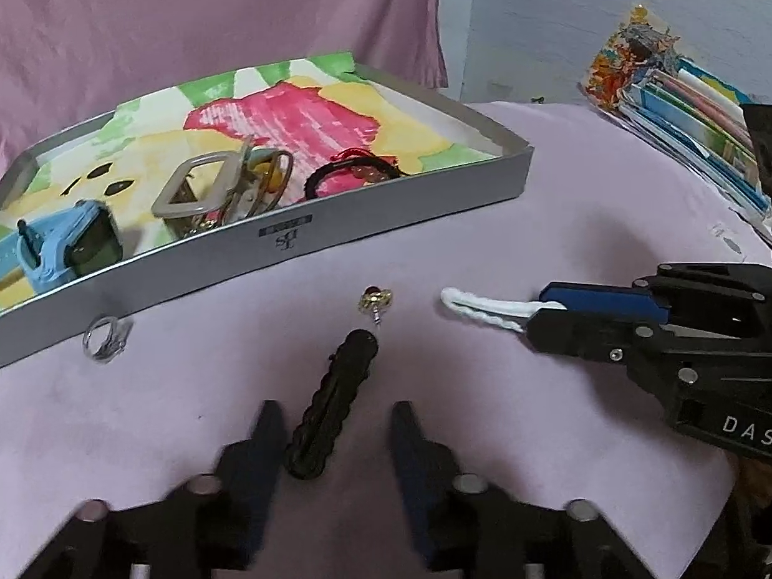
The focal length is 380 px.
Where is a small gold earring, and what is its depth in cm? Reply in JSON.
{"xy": [375, 298], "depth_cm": 15.5}
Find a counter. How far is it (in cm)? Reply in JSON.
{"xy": [561, 237], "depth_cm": 19.9}
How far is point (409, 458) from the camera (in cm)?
8.9
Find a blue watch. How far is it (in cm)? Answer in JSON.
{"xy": [56, 250], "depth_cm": 12.3}
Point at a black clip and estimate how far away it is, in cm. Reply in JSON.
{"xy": [333, 399], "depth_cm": 12.5}
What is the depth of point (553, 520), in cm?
6.6
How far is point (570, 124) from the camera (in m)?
0.343
